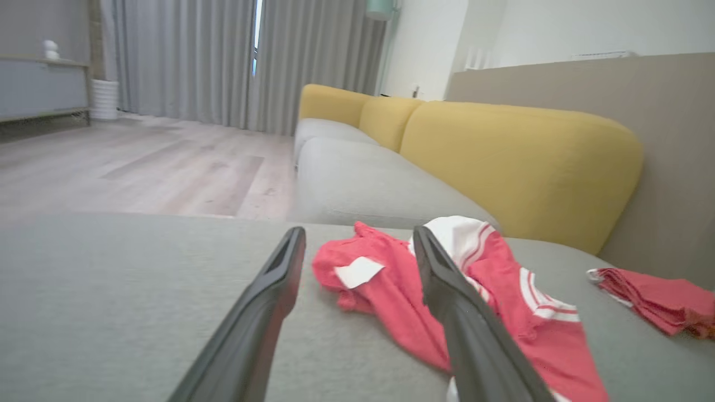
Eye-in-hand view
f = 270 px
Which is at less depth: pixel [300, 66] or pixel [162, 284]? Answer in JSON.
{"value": "pixel [162, 284]"}
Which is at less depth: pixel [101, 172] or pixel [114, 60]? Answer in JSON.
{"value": "pixel [101, 172]"}
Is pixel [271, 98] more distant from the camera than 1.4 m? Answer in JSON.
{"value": true}
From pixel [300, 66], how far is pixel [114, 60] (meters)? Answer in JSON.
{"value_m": 2.02}
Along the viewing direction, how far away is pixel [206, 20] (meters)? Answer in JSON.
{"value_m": 2.92}
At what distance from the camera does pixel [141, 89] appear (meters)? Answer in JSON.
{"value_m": 3.02}
